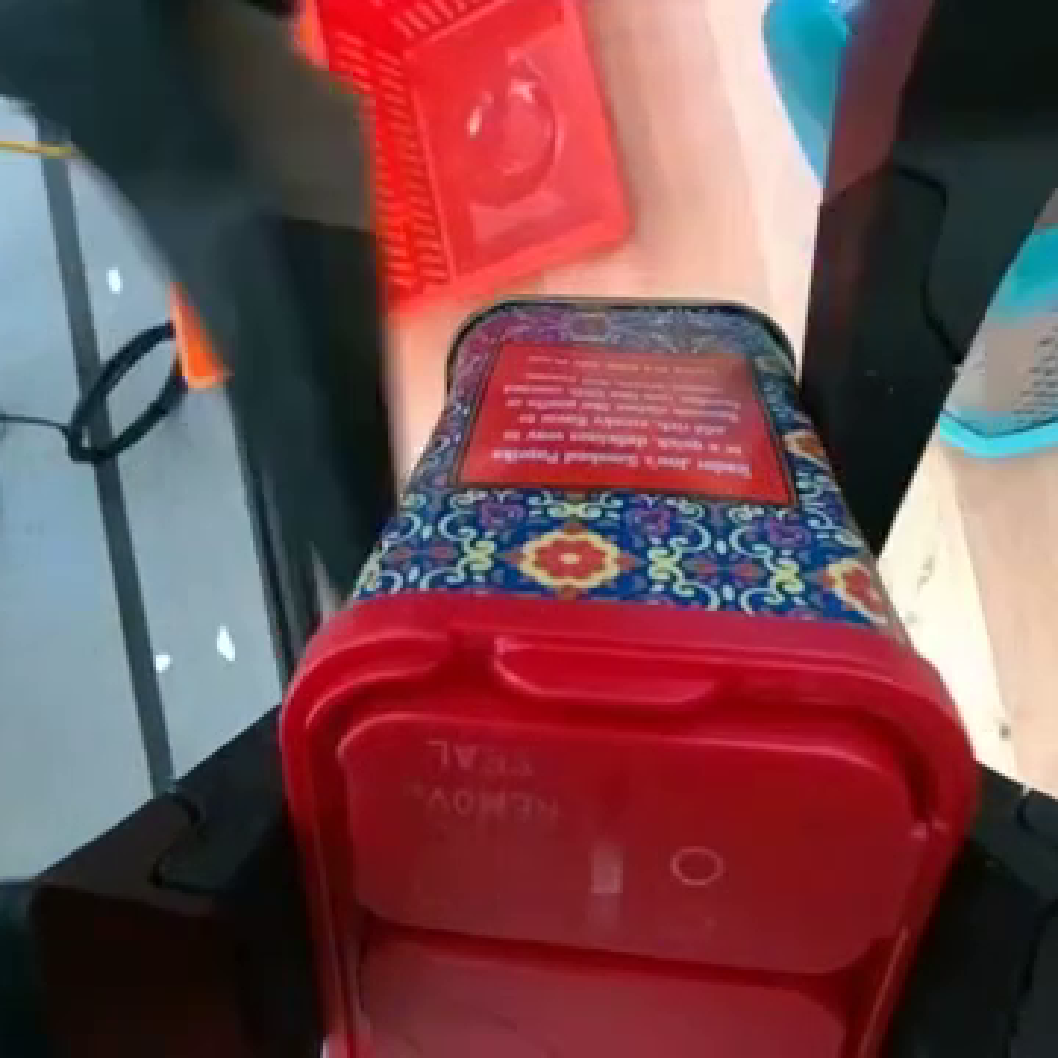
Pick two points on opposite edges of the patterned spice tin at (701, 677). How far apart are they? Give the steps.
True size: about 4.1 cm
Edges: (295, 677), (938, 677)
Size in the image = 938 - 295 = 643 px
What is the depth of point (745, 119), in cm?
37.2
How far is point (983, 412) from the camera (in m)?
0.300
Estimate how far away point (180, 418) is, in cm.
169.0
